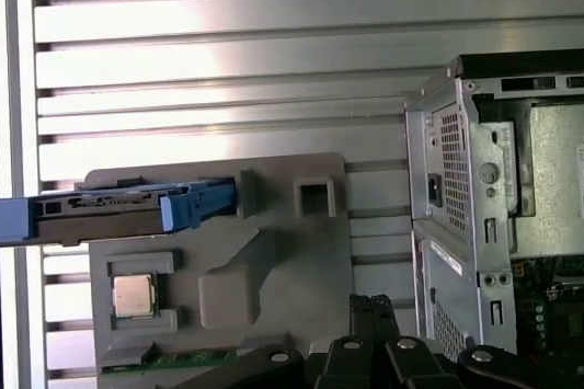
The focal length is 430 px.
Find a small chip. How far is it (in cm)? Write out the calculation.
Pixel: (134, 290)
Endpoints: (133, 275), (135, 315)
Size in the image = sqrt((135 - 133)^2 + (315 - 275)^2) = 40 px
Physical size: about 3.2 cm
Distance = focal length * physical size / size in the image = 430 * 3.2 / 40 = 34.4 cm
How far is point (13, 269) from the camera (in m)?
0.362
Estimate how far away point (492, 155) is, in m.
0.201
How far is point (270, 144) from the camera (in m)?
0.370
